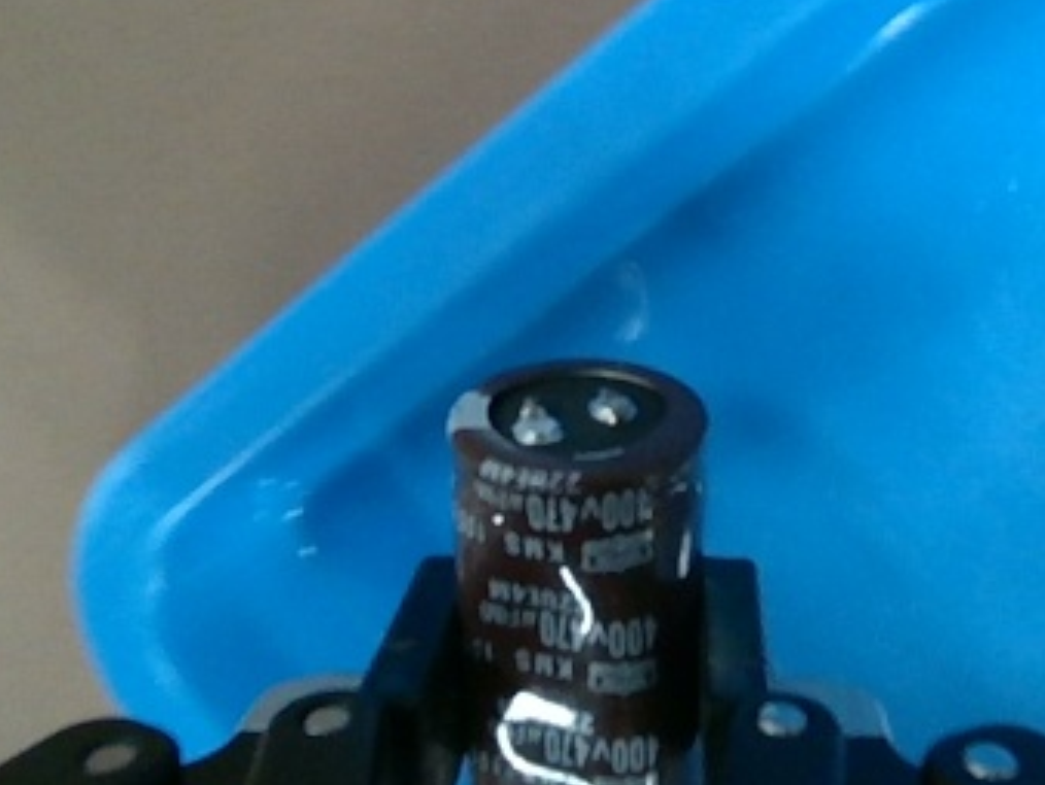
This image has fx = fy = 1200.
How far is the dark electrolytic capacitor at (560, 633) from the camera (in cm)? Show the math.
Actual size ≈ 2.7 cm
Endpoints: (465, 633), (700, 633)
Size in pixels = 700 - 465 = 235 px
Depth = focal length × actual size / size in pixels = 1200 × 2.7 / 235 = 13.8 cm
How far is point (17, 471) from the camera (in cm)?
22.0
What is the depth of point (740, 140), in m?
0.16
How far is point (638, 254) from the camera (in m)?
0.18
